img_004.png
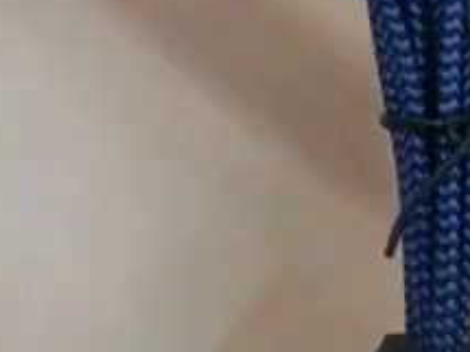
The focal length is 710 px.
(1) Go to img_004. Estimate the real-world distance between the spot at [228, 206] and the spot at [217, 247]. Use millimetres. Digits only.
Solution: 11
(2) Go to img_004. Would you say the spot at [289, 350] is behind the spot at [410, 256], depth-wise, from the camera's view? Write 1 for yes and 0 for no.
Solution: 1
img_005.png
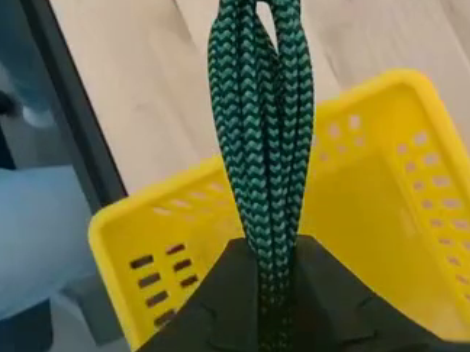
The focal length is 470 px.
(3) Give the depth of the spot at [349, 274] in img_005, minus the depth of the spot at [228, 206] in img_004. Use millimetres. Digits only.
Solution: -102
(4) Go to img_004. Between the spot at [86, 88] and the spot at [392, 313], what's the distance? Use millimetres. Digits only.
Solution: 98
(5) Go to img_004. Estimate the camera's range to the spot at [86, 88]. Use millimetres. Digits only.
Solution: 193
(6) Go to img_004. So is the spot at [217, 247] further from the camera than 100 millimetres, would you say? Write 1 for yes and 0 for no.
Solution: 1
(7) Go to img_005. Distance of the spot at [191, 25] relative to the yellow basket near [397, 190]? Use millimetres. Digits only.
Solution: 111
